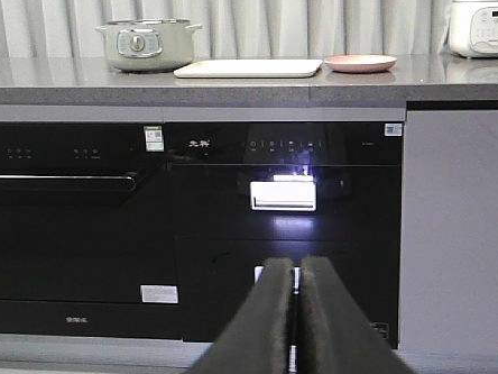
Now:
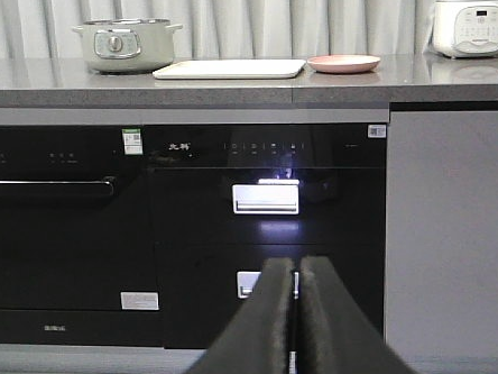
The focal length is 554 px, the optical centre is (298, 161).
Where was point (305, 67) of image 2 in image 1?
[322, 67]
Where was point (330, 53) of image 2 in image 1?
[346, 53]
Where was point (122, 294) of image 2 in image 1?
[142, 287]
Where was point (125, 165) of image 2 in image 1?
[145, 161]
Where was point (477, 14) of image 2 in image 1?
[493, 14]
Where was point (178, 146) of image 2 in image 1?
[198, 143]
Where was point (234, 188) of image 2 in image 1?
[252, 184]
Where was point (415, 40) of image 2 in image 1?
[431, 41]
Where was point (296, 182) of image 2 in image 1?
[313, 179]
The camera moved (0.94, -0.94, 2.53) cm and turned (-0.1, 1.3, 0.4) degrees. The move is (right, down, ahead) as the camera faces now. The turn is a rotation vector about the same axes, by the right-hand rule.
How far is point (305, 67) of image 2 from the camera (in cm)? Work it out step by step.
In image 1: (322, 67)
Lens distortion: small
With the camera's turn undone = (322, 67) rotated by (0.1, -1.3, -0.4) degrees = (309, 66)
Parallax in x = 309 − 305 = 4 px, too small to triangulate
Depth by eye ≈ 155.1 cm
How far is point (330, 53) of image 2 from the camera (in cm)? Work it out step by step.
In image 1: (346, 53)
Lens distortion: small
With the camera's turn undone = (346, 53) rotated by (0.1, -1.3, -0.4) degrees = (333, 52)
Parallax in x = 333 − 330 = 3 px, too small to triangulate
Depth by eye ≈ 189.8 cm
